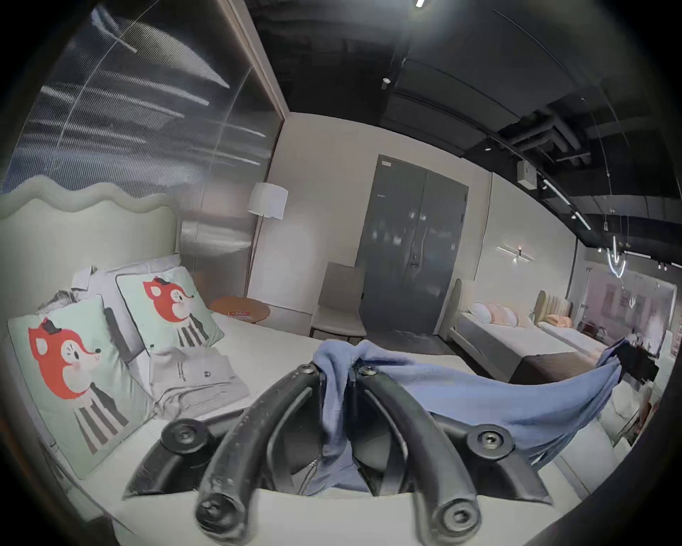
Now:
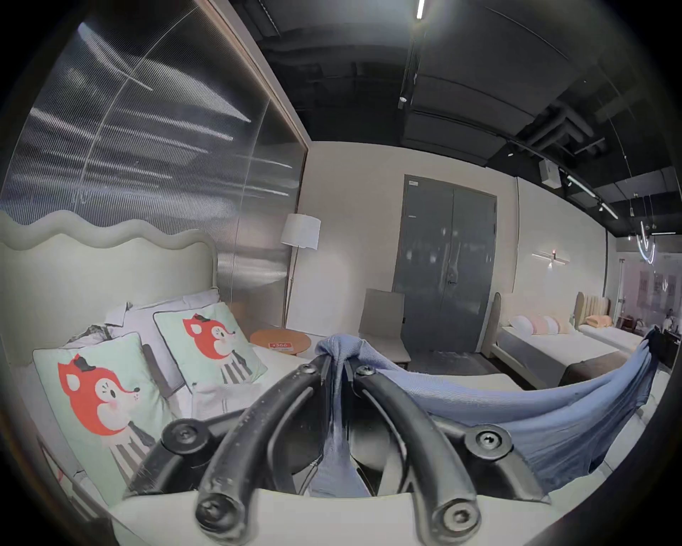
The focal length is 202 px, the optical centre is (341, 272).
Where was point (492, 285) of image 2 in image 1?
[454, 271]
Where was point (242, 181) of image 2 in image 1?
[214, 147]
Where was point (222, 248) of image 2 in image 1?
[188, 215]
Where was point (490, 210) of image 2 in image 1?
[460, 199]
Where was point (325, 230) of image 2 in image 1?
[292, 201]
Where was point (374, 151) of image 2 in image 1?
[352, 129]
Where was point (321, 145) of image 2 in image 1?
[299, 116]
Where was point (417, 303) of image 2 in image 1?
[379, 281]
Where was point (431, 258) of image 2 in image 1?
[396, 239]
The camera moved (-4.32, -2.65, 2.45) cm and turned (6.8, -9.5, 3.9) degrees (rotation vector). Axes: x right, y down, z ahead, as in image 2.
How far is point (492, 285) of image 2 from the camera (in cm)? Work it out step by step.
In image 1: (454, 271)
Lens distortion: too large to triangulate
Depth by eye ≈ 232.0 cm
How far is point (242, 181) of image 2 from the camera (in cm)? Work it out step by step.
In image 1: (214, 147)
Lens distortion: too large to triangulate
Depth by eye ≈ 136.4 cm
